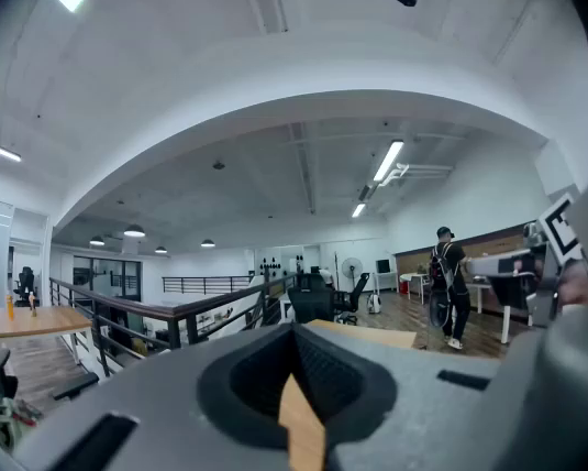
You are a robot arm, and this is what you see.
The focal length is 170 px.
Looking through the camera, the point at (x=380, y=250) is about 5474 millimeters away.
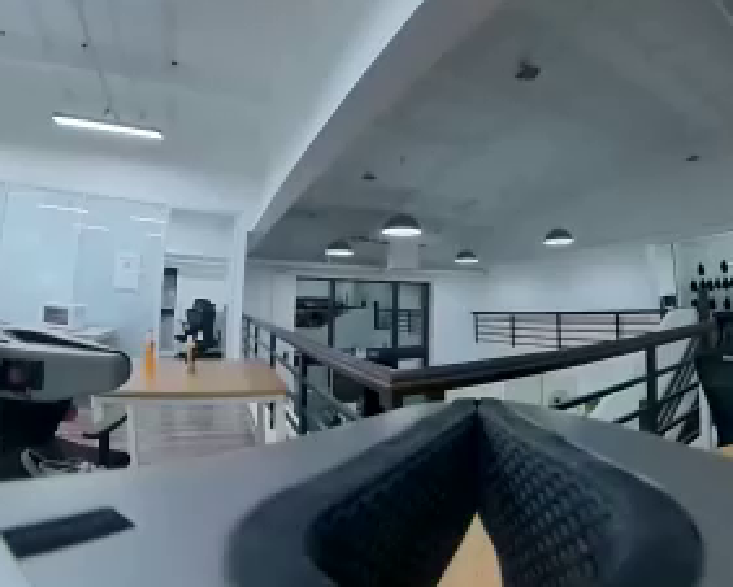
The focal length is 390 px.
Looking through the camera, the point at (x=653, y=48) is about 2423 millimeters away.
